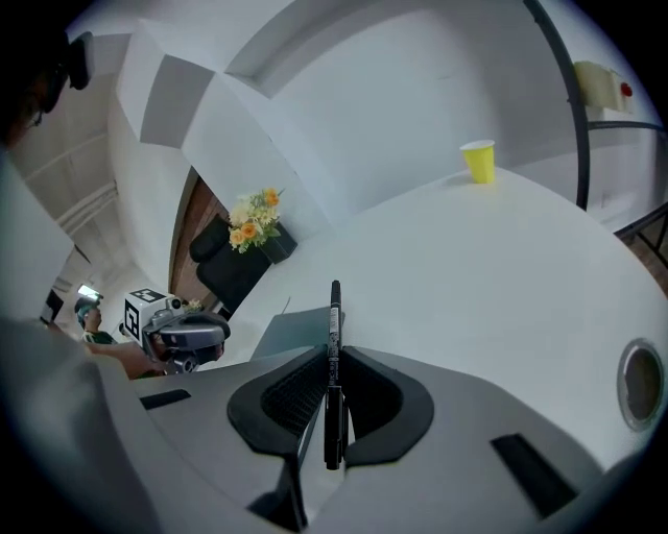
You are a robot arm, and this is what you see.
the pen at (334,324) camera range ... 5 inches.
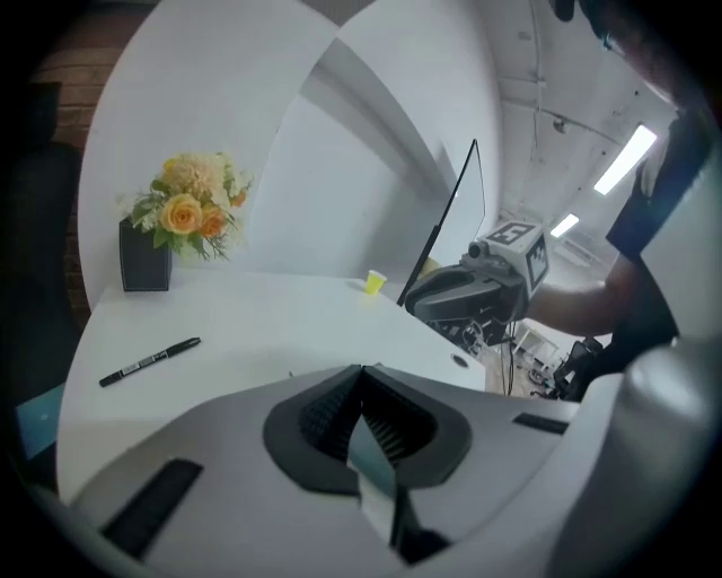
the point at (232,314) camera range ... 10 inches.
